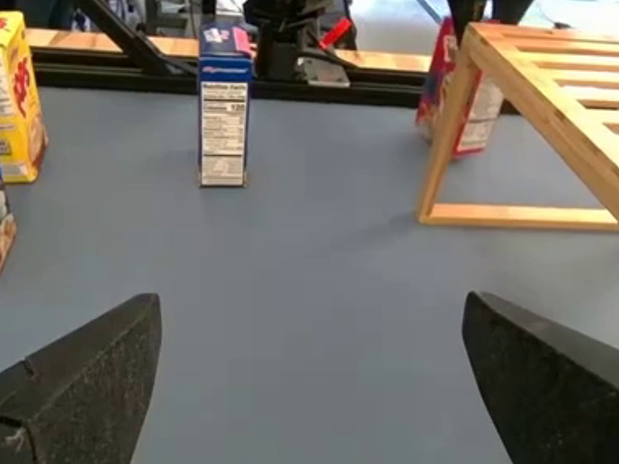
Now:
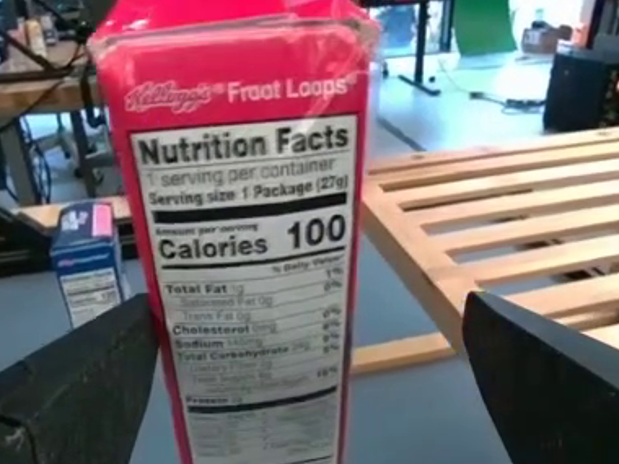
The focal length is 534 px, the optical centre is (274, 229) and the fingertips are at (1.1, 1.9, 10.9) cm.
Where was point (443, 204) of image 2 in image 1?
[575, 72]
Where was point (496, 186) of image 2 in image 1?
out of view
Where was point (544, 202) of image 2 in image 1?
out of view
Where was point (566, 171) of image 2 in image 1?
out of view
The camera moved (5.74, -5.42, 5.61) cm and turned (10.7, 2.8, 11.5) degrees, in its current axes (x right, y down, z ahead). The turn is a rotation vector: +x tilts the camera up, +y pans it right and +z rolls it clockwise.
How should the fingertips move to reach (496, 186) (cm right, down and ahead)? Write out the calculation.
Same point in image 1: out of view, so can't triangulate
Estimated depth ~ 29.8 cm
Right of the camera = (x - centre x) * depth / focal length = (496 - 274) * 29.8 / 534 = 12.4 cm
Down from the camera = (y - centre y) * depth / focal length = (186 - 229) * 29.8 / 534 = -2.4 cm
Offset = (right, down, depth) - fingertips = (12.4, -2.4, 29.8) - (1.1, 1.9, 10.9) = (11.3, -4.3, 18.9) cm
If I closed now, would that point be between the fingertips? no
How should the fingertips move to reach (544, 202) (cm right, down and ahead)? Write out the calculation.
Same point in image 1: out of view, so can't triangulate
Estimated depth ~ 27.6 cm
Right of the camera = (x - centre x) * depth / focal length = (544 - 274) * 27.6 / 534 = 14.0 cm
Down from the camera = (y - centre y) * depth / focal length = (202 - 229) * 27.6 / 534 = -1.4 cm
Offset = (right, down, depth) - fingertips = (14.0, -1.4, 27.6) - (1.1, 1.9, 10.9) = (12.9, -3.3, 16.7) cm
If I closed now, would that point be between the fingertips? no
